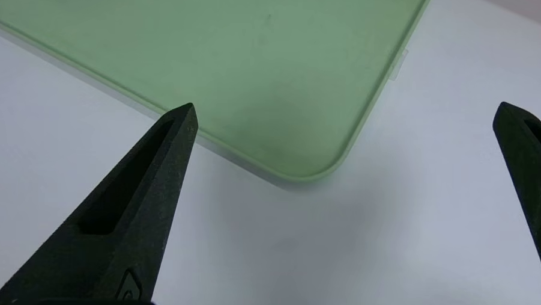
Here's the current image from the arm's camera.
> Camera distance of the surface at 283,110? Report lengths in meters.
0.280
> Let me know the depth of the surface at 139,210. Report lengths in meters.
0.082
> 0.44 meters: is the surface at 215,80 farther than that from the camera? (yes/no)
No
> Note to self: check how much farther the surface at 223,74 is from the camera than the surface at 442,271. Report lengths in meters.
0.061
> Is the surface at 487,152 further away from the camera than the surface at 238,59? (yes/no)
No
